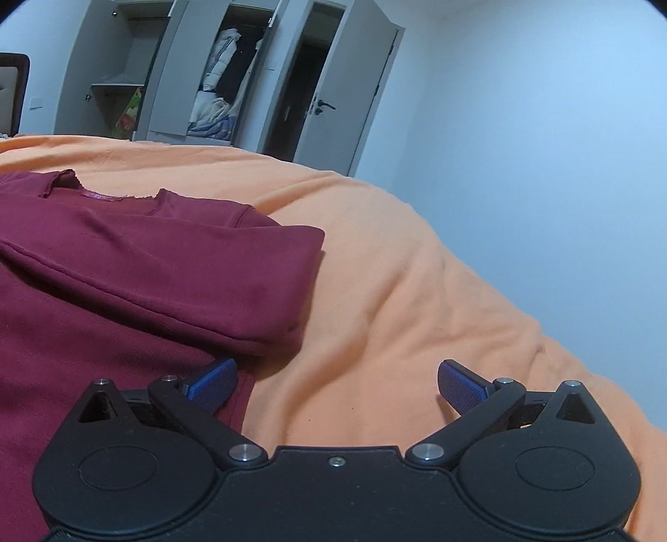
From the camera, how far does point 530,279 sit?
1197 millimetres

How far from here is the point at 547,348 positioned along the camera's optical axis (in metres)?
0.251

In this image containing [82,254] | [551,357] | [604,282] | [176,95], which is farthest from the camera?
[176,95]

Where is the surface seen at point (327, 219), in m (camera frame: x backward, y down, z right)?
(-0.360, -0.076, -0.012)

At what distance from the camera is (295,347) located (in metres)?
0.158

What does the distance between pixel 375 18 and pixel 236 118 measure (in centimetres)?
142.9

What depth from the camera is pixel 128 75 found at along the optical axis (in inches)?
83.32

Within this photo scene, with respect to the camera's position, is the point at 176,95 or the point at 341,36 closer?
the point at 341,36

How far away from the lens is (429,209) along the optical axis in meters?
2.064

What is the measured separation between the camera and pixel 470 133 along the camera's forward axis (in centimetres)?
168.7

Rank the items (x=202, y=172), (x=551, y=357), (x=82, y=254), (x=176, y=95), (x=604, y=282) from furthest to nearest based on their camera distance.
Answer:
(x=176, y=95) → (x=604, y=282) → (x=202, y=172) → (x=551, y=357) → (x=82, y=254)

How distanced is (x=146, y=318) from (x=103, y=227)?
11.8cm

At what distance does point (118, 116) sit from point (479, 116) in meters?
3.306

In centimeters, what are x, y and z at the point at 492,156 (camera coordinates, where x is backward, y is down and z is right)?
(-149.6, -72.4, 87.7)

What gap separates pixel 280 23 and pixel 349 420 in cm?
291.3

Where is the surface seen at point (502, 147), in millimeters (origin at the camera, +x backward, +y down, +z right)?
(-1409, -751, 907)

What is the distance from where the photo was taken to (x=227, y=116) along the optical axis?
7.396 ft

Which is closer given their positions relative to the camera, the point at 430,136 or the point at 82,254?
the point at 82,254

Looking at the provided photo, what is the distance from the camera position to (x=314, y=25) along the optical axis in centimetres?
210.7

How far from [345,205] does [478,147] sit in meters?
1.609

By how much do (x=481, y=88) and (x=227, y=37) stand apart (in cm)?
216.3

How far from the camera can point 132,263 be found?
0.553 feet
